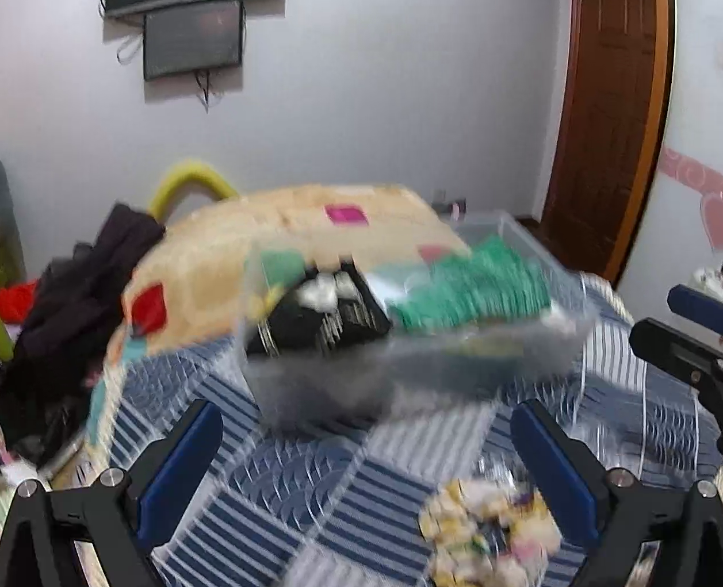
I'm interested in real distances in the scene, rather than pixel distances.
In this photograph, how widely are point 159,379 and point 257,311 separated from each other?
11.8 centimetres

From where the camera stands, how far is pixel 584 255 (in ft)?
6.211

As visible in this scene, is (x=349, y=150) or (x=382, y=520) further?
(x=349, y=150)

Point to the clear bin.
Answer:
(552,335)

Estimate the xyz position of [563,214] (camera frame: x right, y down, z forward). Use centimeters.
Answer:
(131.6, -52.3, 200.0)

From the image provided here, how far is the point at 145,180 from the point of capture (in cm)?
124.7

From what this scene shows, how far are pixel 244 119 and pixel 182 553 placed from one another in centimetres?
149.8

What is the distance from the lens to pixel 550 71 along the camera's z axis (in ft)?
5.544

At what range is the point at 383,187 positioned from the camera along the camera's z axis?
0.964 m

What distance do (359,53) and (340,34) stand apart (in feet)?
0.417

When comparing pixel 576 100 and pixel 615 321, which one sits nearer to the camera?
pixel 615 321

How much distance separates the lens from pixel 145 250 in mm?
664

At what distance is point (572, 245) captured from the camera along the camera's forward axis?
1979 mm

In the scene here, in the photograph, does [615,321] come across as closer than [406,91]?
Yes

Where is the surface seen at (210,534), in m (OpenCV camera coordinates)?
(-0.098, 0.154, 0.173)

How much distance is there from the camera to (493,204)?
2.107 meters

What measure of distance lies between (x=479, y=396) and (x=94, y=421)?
0.544 m

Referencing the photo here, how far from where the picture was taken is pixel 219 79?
1.160 meters
